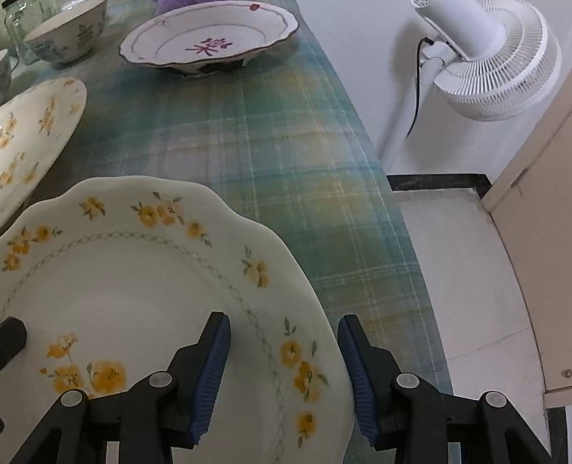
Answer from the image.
which is nearer, pixel <320, 262> or pixel <347, 17> Answer: Pixel <320, 262>
which is nearer, pixel <62, 110> or pixel <266, 332> Answer: Pixel <266, 332>
which is nearer, pixel <329, 162> or pixel <411, 397> Answer: Pixel <411, 397>
Depth reading at pixel <156, 120>? Answer: 0.210 m
